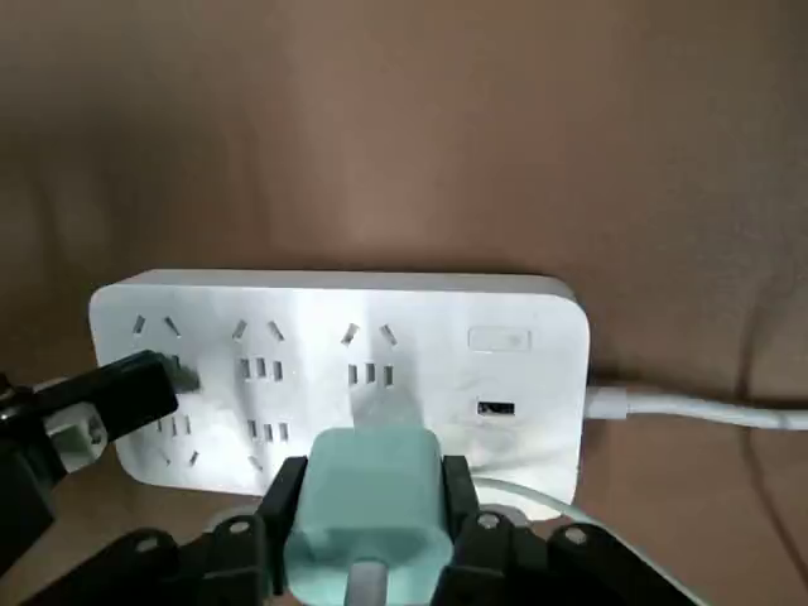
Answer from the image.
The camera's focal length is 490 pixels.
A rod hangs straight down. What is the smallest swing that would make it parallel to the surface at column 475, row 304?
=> Approximately 87°
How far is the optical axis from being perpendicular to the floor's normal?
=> Approximately 73°
